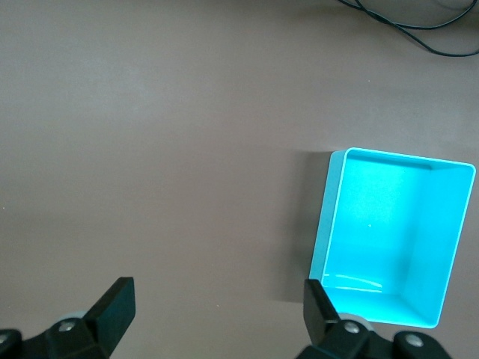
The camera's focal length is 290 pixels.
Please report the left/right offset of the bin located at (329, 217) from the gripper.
It's 18 centimetres right.
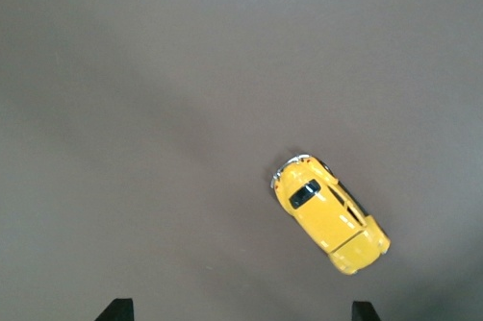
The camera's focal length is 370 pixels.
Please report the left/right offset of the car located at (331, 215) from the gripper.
It's 5 centimetres right.
